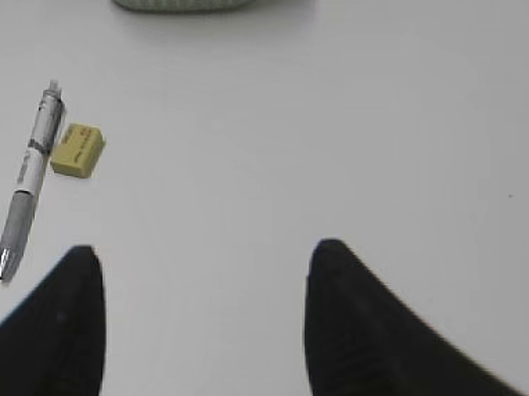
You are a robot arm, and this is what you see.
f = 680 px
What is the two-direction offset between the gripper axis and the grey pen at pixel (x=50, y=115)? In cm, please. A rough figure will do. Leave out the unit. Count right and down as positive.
-9, 8
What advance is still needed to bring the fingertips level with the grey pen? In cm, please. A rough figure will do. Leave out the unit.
30
